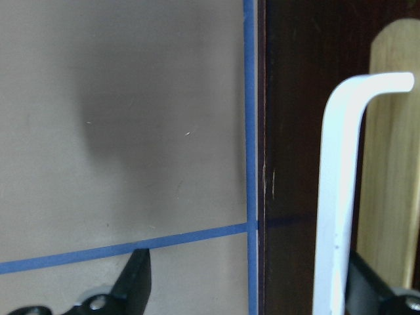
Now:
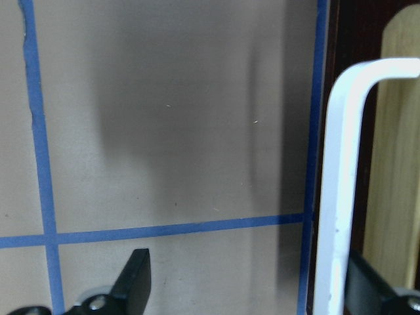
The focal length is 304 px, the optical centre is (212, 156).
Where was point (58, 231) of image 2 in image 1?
out of view
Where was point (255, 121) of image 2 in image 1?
[187, 133]
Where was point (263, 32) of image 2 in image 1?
[188, 40]
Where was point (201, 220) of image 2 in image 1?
[137, 239]
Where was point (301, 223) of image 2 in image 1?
[245, 233]
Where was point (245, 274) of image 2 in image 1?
[190, 290]
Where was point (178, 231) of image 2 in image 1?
[112, 252]
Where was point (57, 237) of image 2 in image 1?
out of view
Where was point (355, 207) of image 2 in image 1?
[279, 223]
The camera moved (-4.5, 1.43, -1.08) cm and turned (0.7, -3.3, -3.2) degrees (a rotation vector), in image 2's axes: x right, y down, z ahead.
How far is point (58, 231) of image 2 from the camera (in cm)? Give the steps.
Same point in image 1: out of view, so can't triangulate
Depth by eye ~ 26.0 cm
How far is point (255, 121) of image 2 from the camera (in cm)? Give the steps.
Same point in image 1: (187, 133)
Lens distortion: small
Corrected for the turn = (187, 133) rotated by (-0.7, 3.3, 3.2) degrees = (206, 136)
Shift in x = 206 - 255 = -49 px
Pixels from centre = 206 - 212 = -6 px
Depth = (focal length * move right - pixels from centre * move ahead) / shift = (304 * (-4.5) - (-6) * (-1.08)) / (-49) = (-1368 - 6.48) / (-49) = -1374.48 / (-49) = 28.1 cm
